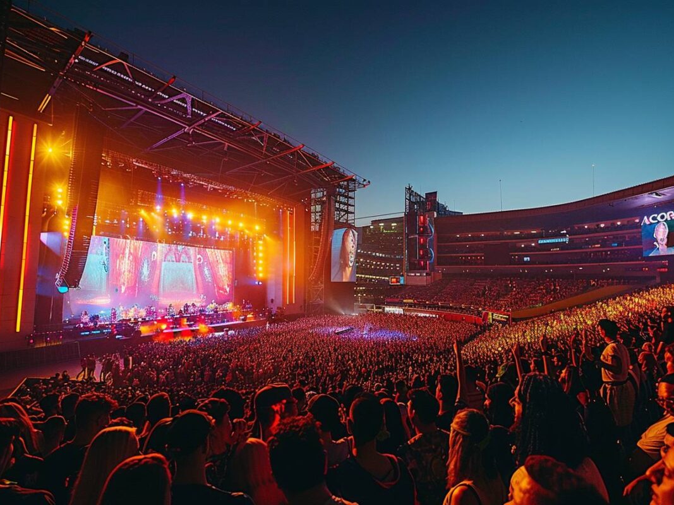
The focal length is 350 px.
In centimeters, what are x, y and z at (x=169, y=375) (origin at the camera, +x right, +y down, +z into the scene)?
(-580, 428, 1258)

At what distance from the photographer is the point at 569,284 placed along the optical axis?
122ft

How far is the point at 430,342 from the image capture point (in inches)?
638

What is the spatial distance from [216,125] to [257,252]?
13118 mm

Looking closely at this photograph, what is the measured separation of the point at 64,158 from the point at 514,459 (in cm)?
2403

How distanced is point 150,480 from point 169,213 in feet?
91.6

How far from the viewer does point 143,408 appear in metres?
4.68

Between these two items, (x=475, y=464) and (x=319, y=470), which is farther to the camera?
(x=475, y=464)

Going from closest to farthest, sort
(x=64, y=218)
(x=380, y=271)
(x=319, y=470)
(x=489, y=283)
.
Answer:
(x=319, y=470) → (x=64, y=218) → (x=489, y=283) → (x=380, y=271)

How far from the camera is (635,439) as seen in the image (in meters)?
4.05

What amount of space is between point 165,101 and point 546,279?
4184cm

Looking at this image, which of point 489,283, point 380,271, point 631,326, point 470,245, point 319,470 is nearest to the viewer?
point 319,470

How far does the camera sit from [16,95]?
18046 mm

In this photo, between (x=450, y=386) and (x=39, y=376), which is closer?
(x=450, y=386)

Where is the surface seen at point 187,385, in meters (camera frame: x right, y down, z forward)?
(-4.79, 4.30, 11.65)

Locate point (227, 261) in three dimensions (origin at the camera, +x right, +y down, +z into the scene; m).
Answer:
(-9.78, 0.77, 32.32)

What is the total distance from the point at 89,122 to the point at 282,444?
20.6 metres

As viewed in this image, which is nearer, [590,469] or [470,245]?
[590,469]

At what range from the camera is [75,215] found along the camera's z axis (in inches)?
660

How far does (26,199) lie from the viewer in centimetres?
1822

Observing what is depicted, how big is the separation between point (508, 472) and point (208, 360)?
43.9 feet

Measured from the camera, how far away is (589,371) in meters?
4.53

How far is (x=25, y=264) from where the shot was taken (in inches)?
704
